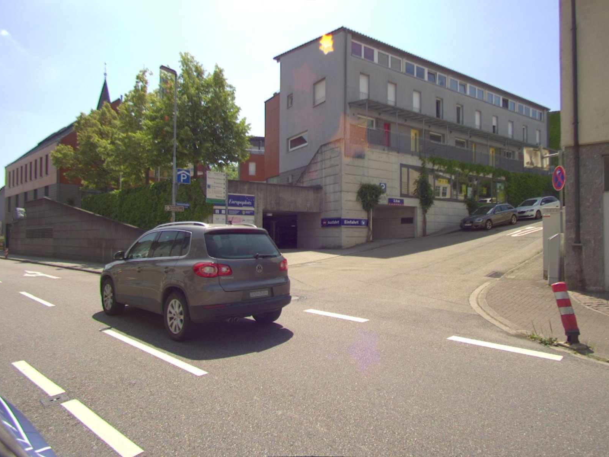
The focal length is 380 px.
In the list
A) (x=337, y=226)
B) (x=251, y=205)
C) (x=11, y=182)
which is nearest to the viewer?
(x=251, y=205)

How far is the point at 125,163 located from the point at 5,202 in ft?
129

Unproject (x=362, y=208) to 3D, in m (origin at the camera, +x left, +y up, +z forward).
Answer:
(-3.41, 1.14, 22.02)

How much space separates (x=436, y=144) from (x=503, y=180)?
22.3ft

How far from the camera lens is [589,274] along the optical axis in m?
8.12

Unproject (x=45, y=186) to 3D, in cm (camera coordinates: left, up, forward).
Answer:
(2370, 372, 3534)

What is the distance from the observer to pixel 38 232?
95.6 feet

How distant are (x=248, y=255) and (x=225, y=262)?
303mm

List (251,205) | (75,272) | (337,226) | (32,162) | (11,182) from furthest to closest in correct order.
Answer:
(11,182) → (32,162) → (337,226) → (251,205) → (75,272)

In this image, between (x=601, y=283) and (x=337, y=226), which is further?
(x=337, y=226)

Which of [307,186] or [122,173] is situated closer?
[307,186]

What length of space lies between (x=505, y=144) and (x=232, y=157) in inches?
1017

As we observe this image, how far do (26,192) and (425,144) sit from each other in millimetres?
39107

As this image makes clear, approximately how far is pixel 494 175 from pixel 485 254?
1713cm

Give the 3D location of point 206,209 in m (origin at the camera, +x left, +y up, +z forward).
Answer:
(4.85, 0.92, 18.93)

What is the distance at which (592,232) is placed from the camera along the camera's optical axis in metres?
8.08

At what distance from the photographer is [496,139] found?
32.7m

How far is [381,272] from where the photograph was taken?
40.1 feet

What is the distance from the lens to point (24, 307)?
8.03 metres

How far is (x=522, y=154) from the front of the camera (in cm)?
3618

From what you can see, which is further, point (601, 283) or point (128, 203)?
point (128, 203)

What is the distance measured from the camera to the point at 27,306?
8.00 meters

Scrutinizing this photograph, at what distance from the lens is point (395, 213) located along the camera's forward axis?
88.2 ft
